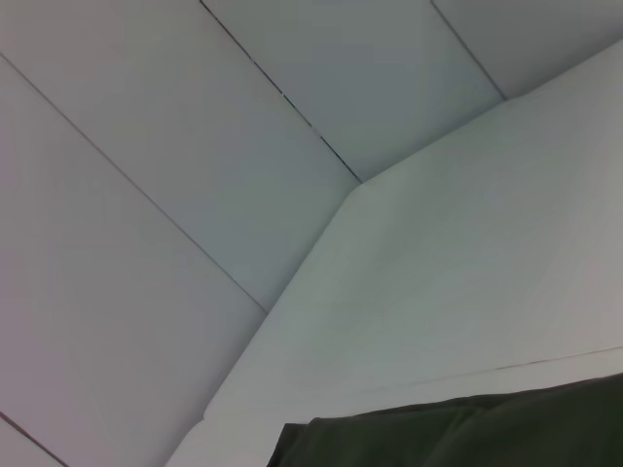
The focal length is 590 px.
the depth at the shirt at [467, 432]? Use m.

Looks like 0.452 metres.

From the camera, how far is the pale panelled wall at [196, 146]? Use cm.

About 107.9 centimetres.

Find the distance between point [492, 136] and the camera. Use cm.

That's 90.8 centimetres.

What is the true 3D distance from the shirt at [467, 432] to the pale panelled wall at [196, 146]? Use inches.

I get 30.6 inches.

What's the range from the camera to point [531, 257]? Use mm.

About 571 millimetres.

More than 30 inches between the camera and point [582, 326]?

No

